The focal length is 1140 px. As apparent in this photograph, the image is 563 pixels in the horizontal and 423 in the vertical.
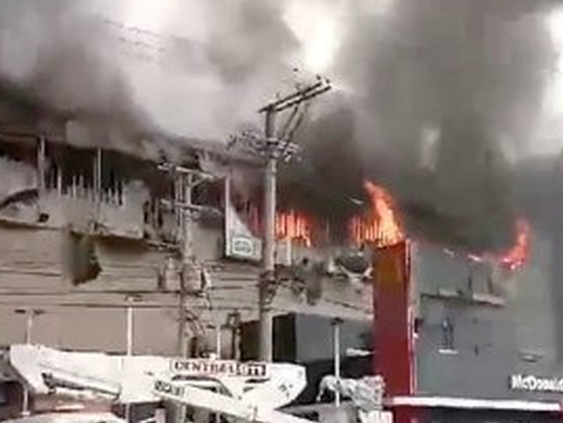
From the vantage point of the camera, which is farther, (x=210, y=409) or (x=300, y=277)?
(x=300, y=277)

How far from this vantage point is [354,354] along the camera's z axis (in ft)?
109

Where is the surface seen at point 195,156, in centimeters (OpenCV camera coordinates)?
(-306, -199, 4126)

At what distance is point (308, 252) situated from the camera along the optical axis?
45512 millimetres

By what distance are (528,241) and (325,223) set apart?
8171mm

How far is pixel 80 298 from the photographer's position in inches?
1467

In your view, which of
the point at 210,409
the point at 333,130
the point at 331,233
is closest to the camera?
the point at 210,409

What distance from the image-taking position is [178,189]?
32.3 meters

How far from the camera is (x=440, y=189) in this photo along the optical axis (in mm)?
40163

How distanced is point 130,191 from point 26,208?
14.7 feet

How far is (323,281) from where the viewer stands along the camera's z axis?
46.0 m

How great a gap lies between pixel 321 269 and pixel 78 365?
3230cm

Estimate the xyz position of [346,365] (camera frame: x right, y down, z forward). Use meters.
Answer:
(1.89, 4.48, 33.08)

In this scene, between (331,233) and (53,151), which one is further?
(331,233)

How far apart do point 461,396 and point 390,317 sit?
3.79 m

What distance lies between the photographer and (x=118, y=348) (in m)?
37.9

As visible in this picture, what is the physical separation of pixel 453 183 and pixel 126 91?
1134 centimetres

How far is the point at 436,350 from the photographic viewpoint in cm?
3248

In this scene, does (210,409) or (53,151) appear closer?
(210,409)

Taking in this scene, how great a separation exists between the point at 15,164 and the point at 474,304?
18.8 m

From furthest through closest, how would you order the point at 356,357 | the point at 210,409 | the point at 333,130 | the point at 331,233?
the point at 331,233 > the point at 333,130 > the point at 356,357 > the point at 210,409

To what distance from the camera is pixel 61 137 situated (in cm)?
3788

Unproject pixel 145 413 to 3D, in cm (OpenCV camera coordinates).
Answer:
(-176, 262, 1492)
